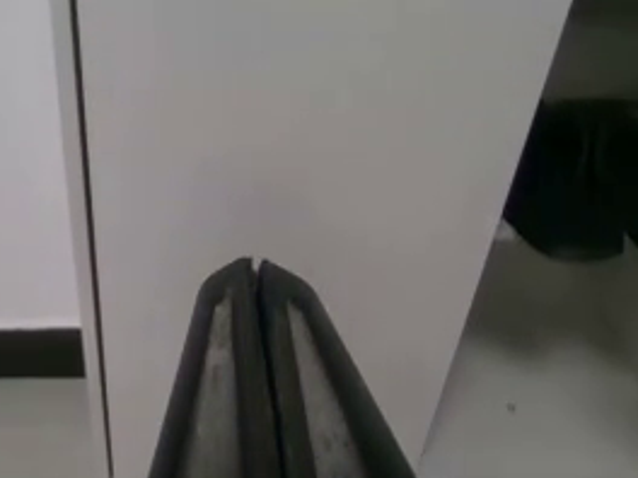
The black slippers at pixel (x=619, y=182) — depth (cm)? About 63.3 cm
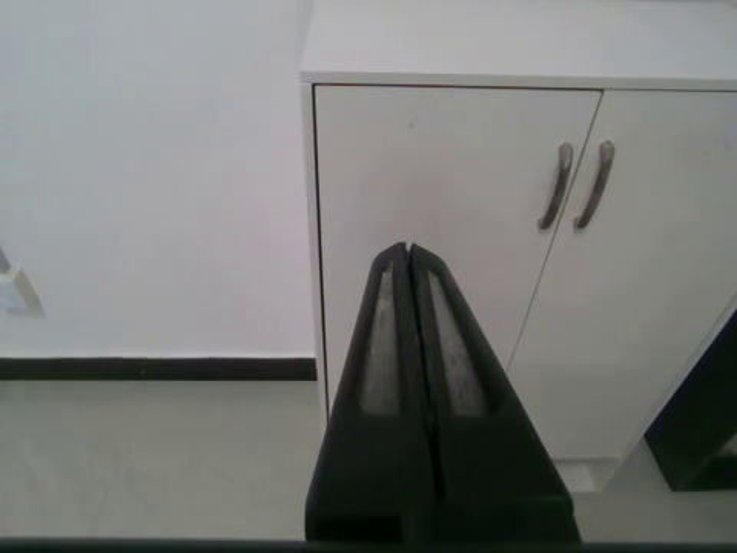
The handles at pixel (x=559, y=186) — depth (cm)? About 46.8 cm
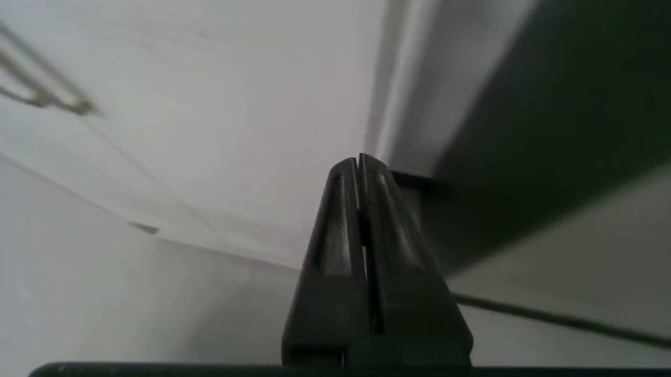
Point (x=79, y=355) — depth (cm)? About 90.3 cm
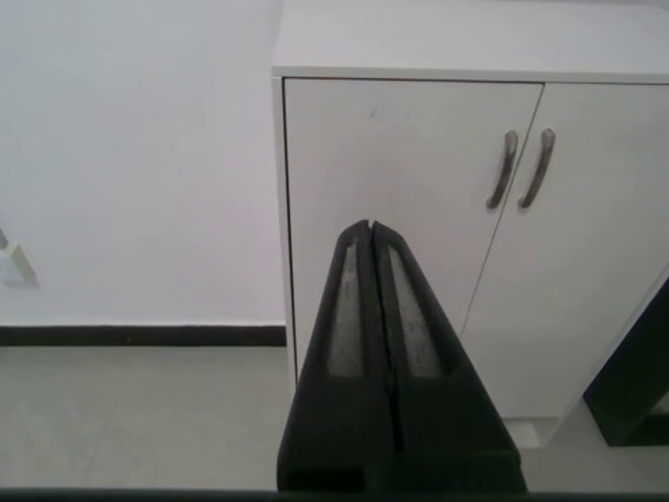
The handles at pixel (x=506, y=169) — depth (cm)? About 47.0 cm
